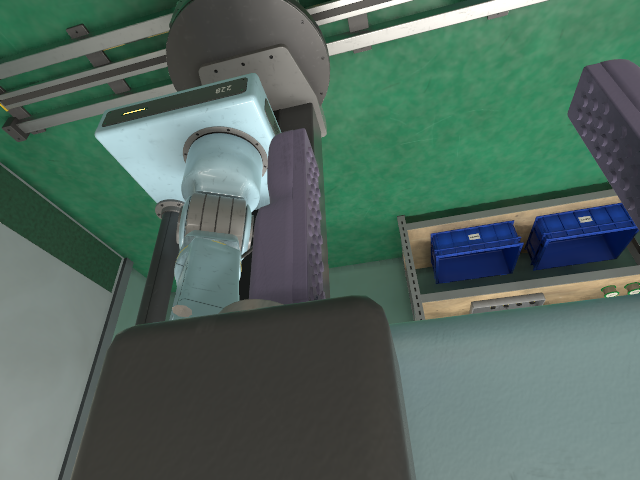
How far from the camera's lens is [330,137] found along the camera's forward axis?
1539 millimetres

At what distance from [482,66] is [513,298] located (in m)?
0.961

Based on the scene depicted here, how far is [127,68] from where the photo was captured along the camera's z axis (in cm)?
123.9

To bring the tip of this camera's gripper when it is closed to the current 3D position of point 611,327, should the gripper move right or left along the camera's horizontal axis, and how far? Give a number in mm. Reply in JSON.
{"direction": "right", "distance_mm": 40}

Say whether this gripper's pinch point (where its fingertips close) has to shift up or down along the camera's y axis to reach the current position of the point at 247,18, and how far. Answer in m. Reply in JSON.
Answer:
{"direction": "up", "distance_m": 0.502}

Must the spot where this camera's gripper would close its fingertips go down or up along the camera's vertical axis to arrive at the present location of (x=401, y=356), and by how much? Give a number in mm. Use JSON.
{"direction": "down", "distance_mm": 45}

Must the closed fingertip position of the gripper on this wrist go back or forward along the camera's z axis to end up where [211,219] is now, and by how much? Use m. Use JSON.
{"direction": "forward", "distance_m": 0.502}

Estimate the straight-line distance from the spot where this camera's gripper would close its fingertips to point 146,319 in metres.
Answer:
0.710

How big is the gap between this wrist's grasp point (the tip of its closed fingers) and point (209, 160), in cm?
59.9

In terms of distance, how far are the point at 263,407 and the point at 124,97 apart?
5.014 feet

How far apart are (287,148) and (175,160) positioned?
2.406 feet

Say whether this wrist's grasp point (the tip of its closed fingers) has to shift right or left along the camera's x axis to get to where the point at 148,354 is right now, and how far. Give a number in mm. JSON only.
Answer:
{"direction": "left", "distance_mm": 16}

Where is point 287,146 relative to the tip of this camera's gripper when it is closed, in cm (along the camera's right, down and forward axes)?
(-0.7, 0.2, -1.0)

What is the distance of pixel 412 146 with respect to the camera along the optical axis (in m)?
1.594

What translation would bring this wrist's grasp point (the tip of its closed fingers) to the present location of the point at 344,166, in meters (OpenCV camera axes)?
(0.110, -0.295, 1.560)

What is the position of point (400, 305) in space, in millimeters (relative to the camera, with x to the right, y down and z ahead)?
(455, 370, 2156)

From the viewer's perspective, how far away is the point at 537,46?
4.118 feet

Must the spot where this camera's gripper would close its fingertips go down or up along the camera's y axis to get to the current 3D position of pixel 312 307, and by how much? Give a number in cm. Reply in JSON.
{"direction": "down", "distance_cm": 3.5}

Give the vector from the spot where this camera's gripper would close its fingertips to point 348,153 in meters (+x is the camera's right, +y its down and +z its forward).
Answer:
(0.122, -0.338, 1.498)

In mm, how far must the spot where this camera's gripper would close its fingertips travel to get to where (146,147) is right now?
722
